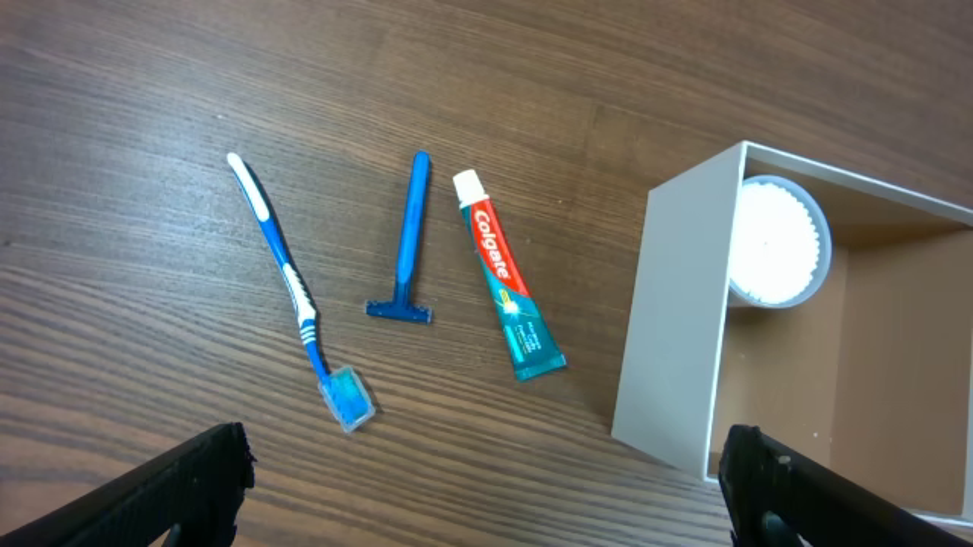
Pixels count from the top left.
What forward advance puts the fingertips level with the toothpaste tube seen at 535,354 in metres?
0.201 m

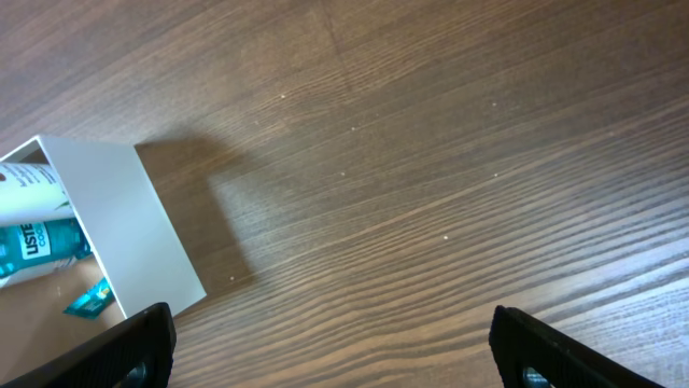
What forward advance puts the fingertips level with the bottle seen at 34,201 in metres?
0.172 m

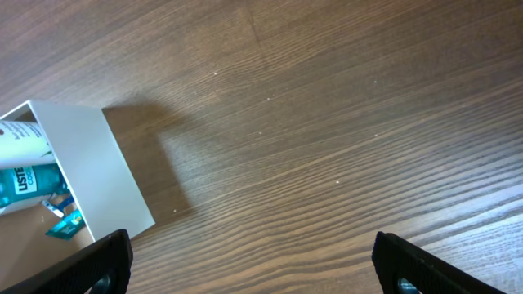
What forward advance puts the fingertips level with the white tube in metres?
0.173 m

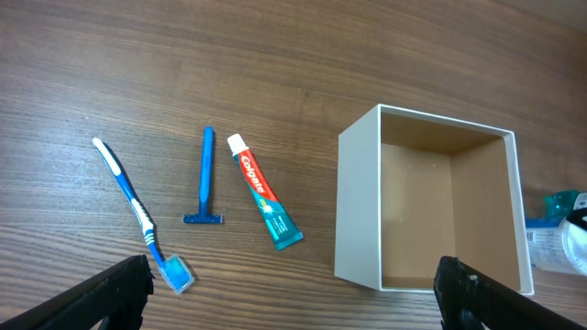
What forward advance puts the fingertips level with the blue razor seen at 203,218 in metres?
0.198 m

